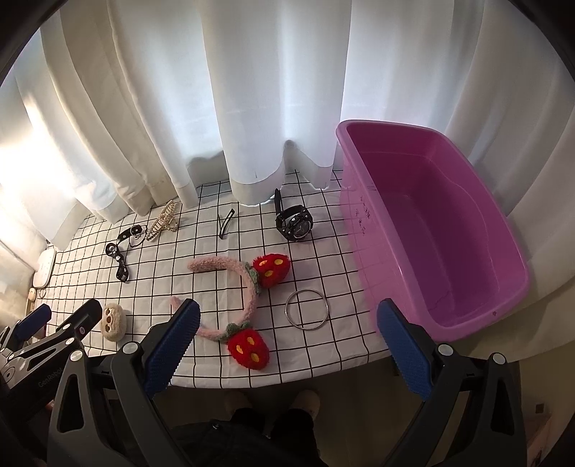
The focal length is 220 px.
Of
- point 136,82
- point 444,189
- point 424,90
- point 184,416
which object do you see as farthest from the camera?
point 184,416

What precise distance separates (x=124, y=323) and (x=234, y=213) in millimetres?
322

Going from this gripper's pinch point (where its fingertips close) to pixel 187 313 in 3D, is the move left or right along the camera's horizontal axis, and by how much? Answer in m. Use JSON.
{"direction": "left", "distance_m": 0.051}

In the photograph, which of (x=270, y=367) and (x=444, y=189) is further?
(x=444, y=189)

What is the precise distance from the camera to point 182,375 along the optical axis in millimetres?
289

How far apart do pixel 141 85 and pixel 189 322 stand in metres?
0.35

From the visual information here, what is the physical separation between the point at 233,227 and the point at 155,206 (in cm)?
23.4

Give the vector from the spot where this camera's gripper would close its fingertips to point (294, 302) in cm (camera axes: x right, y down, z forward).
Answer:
(0.7, 6.2, 23.8)

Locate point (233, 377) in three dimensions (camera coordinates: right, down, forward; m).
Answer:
(-0.086, 0.205, 0.291)

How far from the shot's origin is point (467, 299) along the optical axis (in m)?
0.32

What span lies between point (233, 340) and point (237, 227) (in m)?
0.23

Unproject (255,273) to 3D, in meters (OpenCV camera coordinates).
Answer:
(-0.053, 0.046, 0.348)

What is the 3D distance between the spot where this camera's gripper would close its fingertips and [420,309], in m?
0.13

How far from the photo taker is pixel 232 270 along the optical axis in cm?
39.4

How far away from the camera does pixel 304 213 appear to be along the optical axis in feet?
1.29

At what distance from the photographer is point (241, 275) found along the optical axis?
1.209ft

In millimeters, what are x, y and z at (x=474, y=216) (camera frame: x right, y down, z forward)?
(338, -52, 299)

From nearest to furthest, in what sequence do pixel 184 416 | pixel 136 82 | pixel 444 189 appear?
pixel 136 82 < pixel 444 189 < pixel 184 416

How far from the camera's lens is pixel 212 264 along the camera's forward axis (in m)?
0.38

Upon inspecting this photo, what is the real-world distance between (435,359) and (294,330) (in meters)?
0.30

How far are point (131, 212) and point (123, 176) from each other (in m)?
0.14

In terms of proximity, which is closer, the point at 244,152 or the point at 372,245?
the point at 372,245

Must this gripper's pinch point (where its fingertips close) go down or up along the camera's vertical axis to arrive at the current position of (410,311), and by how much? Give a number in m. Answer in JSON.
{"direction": "down", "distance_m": 0.026}

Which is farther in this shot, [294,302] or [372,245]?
[294,302]

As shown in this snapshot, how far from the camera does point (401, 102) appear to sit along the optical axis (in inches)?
12.99

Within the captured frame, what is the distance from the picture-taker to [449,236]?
37.1 cm

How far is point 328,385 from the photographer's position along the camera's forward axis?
88.9 centimetres
